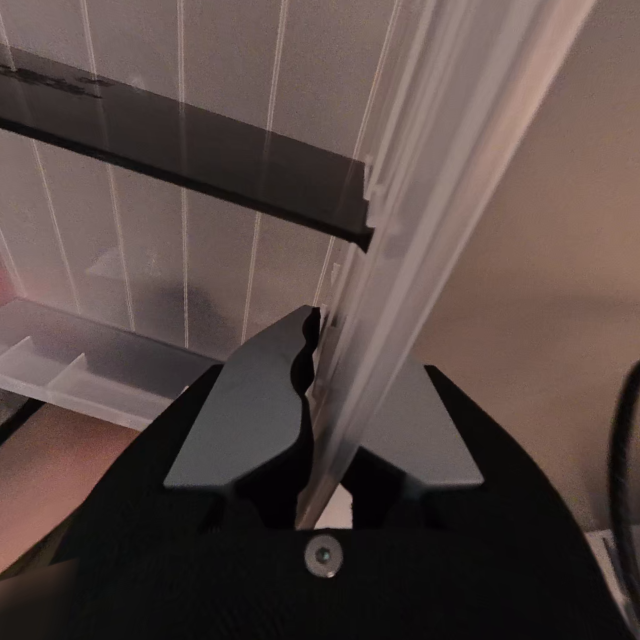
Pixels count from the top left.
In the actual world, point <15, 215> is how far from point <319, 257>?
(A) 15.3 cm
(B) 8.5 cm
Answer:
A
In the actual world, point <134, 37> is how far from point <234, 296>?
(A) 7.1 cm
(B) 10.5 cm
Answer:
B
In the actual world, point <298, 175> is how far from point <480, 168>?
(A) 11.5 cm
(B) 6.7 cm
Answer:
B
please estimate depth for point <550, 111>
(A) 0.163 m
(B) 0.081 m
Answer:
A
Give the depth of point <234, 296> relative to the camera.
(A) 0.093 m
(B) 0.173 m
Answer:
B
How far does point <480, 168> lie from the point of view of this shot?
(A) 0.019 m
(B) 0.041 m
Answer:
B
